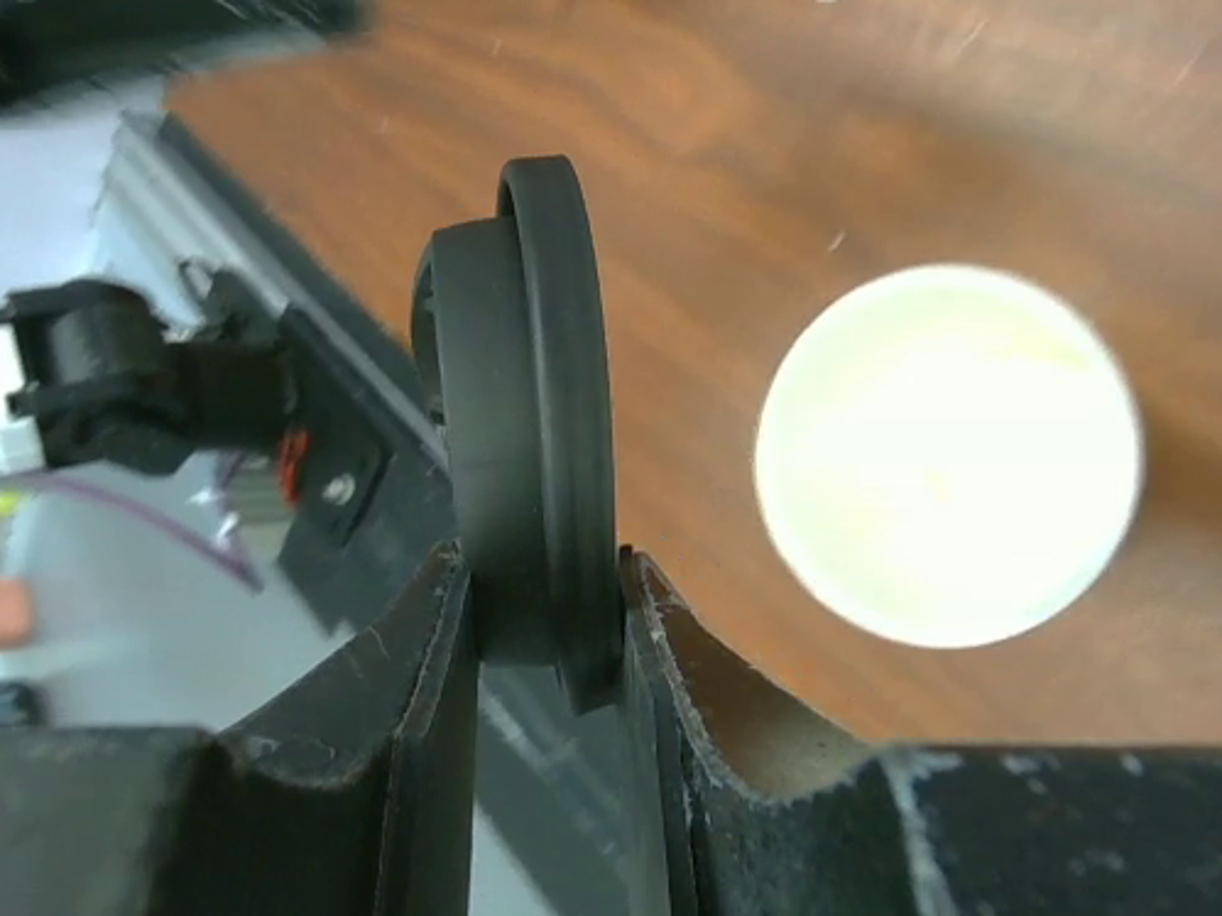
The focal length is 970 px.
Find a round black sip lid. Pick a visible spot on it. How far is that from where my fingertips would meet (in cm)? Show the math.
Where the fingertips would meet: pixel (551, 555), depth ~ 14.9 cm
Round black sip lid: pixel (537, 400), depth ~ 12.1 cm
Ahead = object depth - fingertip depth = 12.1 - 14.9 = -2.8 cm
Right of the fingertips ~ -0.2 cm
Down from the fingertips ~ -2.3 cm
Total distance = sqrt(ahead**2 + right**2 + down**2) = sqrt((-2.8)**2 + (-0.2)**2 + (-2.3)**2) = 3.6 cm
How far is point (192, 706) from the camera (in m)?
0.639
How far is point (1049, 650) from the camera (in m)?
0.294
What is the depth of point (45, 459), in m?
0.443
